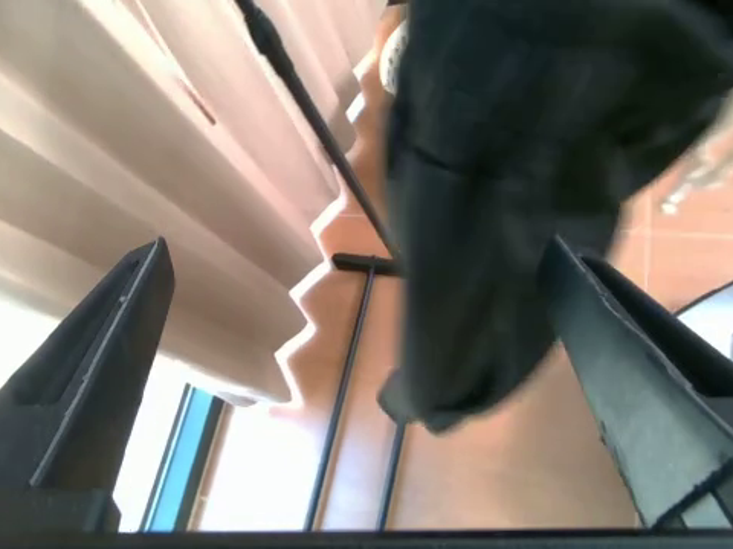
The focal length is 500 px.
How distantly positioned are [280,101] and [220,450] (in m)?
0.905

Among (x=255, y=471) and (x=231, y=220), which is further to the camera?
(x=255, y=471)

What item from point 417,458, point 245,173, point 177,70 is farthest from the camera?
point 417,458

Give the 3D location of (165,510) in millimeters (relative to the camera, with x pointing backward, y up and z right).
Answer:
(-1225, -603, -515)

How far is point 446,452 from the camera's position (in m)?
1.149

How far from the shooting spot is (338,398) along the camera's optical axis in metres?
1.259

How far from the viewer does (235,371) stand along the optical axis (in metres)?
1.029

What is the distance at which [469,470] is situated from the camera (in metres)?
1.123

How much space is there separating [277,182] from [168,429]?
2.377 feet

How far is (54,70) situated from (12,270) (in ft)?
0.932

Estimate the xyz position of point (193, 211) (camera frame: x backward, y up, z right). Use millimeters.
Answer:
(-976, 128, -351)

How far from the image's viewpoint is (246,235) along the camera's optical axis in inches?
44.27

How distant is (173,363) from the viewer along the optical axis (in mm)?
834

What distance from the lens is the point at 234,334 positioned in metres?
1.137

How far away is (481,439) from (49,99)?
1047 mm

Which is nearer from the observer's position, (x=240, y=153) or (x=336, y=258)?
(x=240, y=153)

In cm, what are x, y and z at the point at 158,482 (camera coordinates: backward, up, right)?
(-125.8, -54.8, -54.9)

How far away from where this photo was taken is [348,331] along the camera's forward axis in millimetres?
1327

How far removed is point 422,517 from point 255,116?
0.959 metres

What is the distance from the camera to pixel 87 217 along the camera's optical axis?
27.29 inches

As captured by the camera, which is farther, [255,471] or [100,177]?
[255,471]

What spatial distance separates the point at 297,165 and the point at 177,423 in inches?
30.06

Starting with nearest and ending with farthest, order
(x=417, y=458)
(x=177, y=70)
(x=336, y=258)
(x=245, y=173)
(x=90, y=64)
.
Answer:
(x=90, y=64) → (x=177, y=70) → (x=245, y=173) → (x=417, y=458) → (x=336, y=258)
